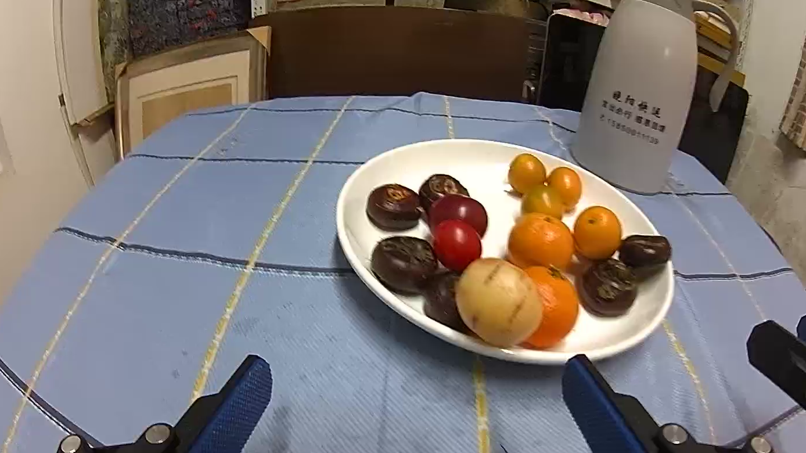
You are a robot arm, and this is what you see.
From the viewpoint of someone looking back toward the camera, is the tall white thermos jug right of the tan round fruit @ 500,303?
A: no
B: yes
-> A
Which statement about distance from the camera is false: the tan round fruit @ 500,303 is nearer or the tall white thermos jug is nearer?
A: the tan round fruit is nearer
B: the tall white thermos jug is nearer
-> B
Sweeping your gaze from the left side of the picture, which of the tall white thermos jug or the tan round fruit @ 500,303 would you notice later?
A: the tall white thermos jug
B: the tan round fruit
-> A
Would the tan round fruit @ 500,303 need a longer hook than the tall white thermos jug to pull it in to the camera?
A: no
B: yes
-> A
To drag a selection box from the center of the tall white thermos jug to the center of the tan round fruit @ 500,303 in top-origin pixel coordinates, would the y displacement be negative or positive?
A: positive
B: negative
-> A
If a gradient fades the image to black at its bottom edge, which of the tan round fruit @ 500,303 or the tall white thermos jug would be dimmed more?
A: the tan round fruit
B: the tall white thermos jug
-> A
